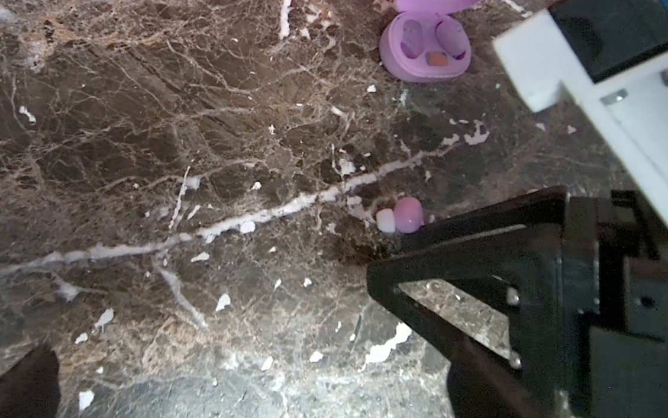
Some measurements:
Taking pixel 643,338 as the reference, pixel 36,327 is farther away by 0.8 inches.
Given pixel 32,388 and pixel 55,63, the farther one from the lens is pixel 55,63.
The Euclidean distance from pixel 385,333 to pixel 32,388 measures 7.2 inches.
The camera is separated from pixel 292,308 by 8.5 inches.
